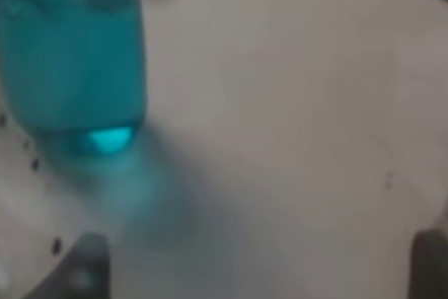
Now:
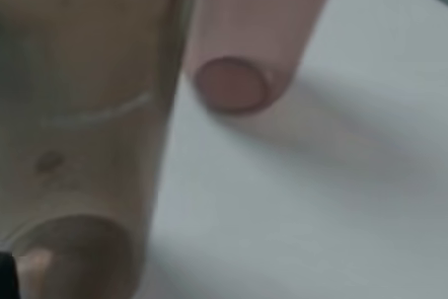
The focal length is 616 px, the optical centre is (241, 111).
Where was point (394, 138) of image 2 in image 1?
out of view
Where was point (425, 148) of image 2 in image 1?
out of view
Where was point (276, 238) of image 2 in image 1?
out of view
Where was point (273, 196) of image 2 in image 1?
out of view
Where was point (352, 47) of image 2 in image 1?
out of view
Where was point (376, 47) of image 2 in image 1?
out of view
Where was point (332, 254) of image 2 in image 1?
out of view
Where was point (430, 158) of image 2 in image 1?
out of view
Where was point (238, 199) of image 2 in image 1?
out of view
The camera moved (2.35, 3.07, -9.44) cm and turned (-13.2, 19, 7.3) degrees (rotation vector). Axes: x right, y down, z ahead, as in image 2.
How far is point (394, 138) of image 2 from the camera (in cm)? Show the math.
Same point in image 1: out of view, so can't triangulate
Estimated depth: about 38.4 cm
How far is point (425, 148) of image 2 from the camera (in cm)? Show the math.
Same point in image 1: out of view, so can't triangulate
Estimated depth: about 38.4 cm
